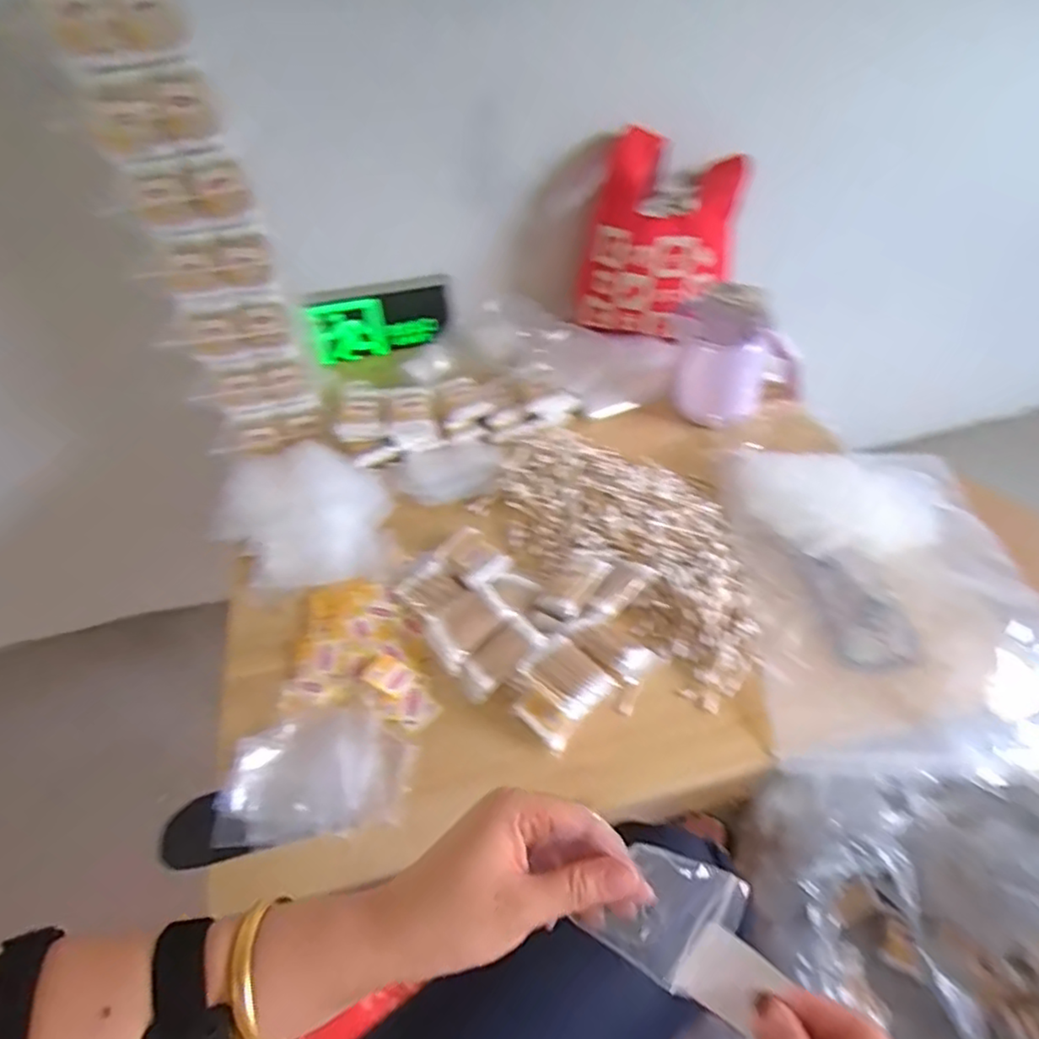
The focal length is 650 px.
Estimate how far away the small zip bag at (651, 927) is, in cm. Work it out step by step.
Opposite edges: (627, 848), (738, 930)
Real size ~ 6.7 cm
Size in pixels = sqrt((738 - 627)**2 + (930 - 848)**2) = 138 px
Depth = focal length * real size / size in pixels = 650 * 6.7 / 138 = 31.6 cm
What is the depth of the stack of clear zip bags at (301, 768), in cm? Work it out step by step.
Opposite edges: (217, 797), (414, 757)
Real size ~ 17.9 cm
Size in pixels = sqrt((414 - 217)**2 + (797 - 757)**2) = 201 px
Depth = focal length * real size / size in pixels = 650 * 17.9 / 201 = 57.9 cm
